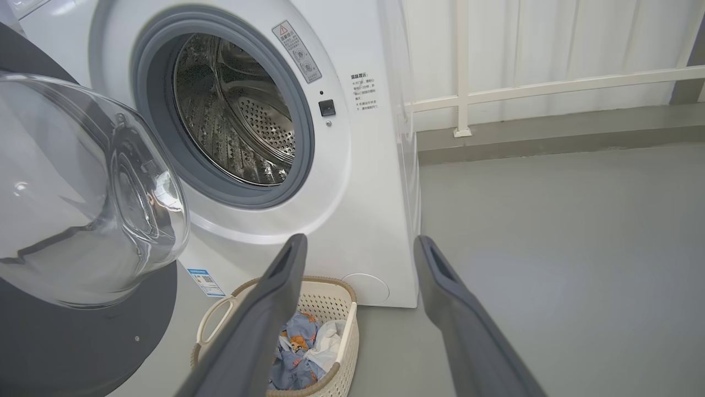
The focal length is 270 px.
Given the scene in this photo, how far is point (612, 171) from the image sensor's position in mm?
853

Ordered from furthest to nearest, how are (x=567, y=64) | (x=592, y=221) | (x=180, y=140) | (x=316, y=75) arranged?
1. (x=567, y=64)
2. (x=592, y=221)
3. (x=180, y=140)
4. (x=316, y=75)

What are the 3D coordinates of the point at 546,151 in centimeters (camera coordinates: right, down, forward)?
(76.2, -18.2, 103.7)

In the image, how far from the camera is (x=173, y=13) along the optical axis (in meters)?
0.359

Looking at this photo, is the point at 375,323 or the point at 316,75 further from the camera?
the point at 375,323

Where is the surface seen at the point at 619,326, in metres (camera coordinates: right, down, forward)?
(0.476, 0.228, 0.455)

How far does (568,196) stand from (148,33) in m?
1.061

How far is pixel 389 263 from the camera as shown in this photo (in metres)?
0.502

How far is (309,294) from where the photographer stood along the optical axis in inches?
22.22

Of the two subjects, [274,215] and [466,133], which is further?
[466,133]

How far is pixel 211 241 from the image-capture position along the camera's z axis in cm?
58.8

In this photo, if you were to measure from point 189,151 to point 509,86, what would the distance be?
115.0 centimetres

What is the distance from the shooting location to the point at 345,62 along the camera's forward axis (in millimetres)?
332

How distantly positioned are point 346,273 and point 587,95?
49.29 inches

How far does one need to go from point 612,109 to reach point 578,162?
1.269 feet

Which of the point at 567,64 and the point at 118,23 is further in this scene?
the point at 567,64

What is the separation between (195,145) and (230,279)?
33.2 cm

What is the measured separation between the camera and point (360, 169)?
1.338ft

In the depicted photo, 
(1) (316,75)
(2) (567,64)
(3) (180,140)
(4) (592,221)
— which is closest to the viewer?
(1) (316,75)

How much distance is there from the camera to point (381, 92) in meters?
0.341

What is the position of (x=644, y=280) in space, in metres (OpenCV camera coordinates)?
(0.589, 0.166, 0.512)

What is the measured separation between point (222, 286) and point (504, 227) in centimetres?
76.8

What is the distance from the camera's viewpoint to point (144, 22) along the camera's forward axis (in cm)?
37.6
